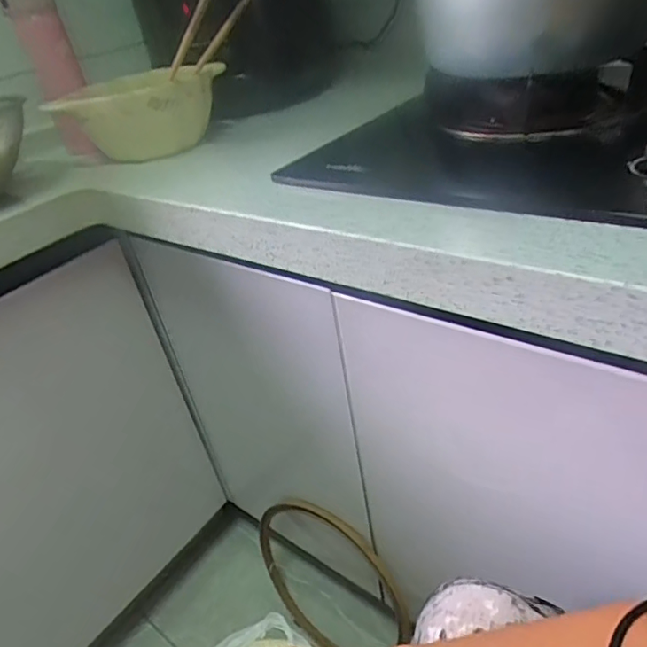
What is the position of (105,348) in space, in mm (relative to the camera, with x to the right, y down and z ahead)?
(-402, 46, 945)

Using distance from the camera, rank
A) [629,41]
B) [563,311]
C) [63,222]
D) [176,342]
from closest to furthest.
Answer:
[563,311] < [629,41] < [63,222] < [176,342]

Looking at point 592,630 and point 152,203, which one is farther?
point 152,203

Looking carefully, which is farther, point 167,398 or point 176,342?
point 167,398

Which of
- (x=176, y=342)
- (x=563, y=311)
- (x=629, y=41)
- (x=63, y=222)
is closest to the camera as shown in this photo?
(x=563, y=311)

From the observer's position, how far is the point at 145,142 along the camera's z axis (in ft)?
2.065

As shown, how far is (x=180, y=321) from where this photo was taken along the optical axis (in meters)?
0.732

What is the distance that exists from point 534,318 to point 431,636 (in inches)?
10.65

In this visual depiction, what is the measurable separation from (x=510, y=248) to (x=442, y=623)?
11.65 inches

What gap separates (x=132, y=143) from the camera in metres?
0.624

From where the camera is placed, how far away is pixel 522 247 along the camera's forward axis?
1.082ft

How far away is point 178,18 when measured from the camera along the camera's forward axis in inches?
27.39

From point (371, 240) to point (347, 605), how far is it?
2.637 feet

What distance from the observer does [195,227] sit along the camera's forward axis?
1.669 ft

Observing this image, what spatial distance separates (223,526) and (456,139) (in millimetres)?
918

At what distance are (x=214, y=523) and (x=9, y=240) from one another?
0.750 m

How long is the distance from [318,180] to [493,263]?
0.218 metres

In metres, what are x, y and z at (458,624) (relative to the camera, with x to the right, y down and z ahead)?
(0.105, 0.234, 0.400)

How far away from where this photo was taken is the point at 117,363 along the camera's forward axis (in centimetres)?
96.1

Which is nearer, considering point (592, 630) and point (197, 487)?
point (592, 630)

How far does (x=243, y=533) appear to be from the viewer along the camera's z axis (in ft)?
3.558

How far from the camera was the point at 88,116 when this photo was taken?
58.4 centimetres

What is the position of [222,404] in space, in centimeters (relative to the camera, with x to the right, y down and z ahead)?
(-15.8, 12.7, 80.4)
